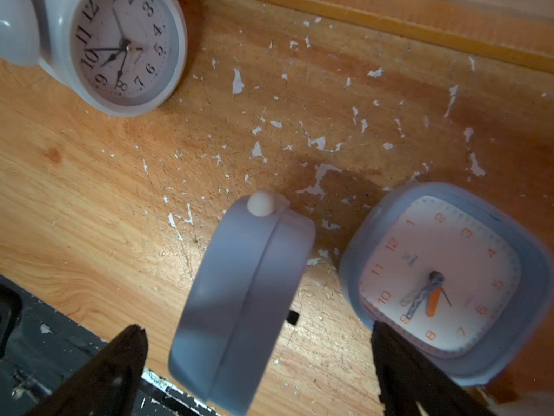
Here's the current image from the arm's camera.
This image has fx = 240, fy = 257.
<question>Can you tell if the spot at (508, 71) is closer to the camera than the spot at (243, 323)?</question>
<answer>no</answer>
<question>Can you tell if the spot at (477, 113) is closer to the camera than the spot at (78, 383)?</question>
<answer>no</answer>
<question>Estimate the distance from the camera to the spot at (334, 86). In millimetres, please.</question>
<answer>177</answer>
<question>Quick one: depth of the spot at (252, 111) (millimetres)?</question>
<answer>182</answer>
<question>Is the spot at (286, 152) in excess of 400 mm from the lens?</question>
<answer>no</answer>
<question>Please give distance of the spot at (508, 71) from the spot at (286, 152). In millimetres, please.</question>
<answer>156</answer>
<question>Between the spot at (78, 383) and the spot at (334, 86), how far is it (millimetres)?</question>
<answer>199</answer>
